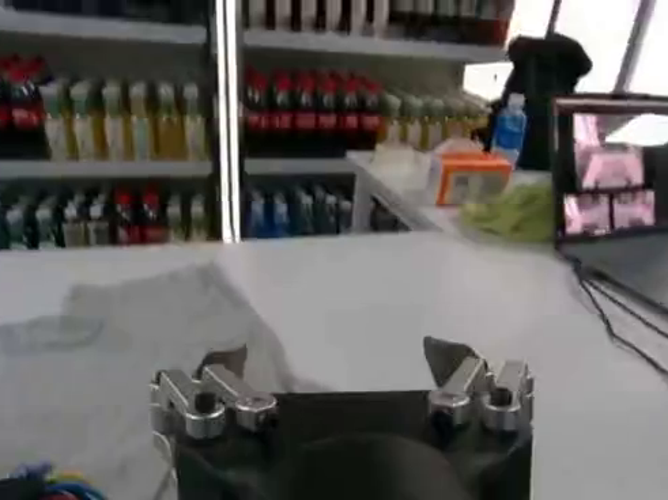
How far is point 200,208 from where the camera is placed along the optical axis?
1328 millimetres

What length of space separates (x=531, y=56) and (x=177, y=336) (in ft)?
3.938

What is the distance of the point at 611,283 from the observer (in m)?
0.644

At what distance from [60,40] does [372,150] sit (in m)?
0.921

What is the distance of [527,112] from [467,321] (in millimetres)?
904

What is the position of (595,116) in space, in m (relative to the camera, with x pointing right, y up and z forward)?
(0.419, 0.214, 0.725)

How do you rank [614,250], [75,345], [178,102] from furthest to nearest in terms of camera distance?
[178,102], [614,250], [75,345]

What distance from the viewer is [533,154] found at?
1253 millimetres

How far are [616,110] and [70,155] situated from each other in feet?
4.151

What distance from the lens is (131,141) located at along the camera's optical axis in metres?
1.240

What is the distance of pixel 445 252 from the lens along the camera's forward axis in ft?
2.454

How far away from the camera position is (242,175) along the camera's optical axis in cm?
123.1

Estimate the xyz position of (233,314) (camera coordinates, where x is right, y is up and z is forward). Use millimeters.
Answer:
(-119, -76, 529)

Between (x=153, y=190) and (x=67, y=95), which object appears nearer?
(x=67, y=95)

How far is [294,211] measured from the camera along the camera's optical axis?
1437 millimetres

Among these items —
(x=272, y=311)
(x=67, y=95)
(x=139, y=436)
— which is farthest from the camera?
(x=67, y=95)

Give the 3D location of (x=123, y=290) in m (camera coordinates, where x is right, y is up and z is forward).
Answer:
(-0.268, -0.051, 0.564)

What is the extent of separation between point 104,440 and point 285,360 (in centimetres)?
17.4

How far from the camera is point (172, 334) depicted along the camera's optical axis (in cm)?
48.3

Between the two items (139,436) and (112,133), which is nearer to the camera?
(139,436)

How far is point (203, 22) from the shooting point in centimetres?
120.1

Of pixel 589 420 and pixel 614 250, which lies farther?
pixel 614 250

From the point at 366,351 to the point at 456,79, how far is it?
1.378 meters
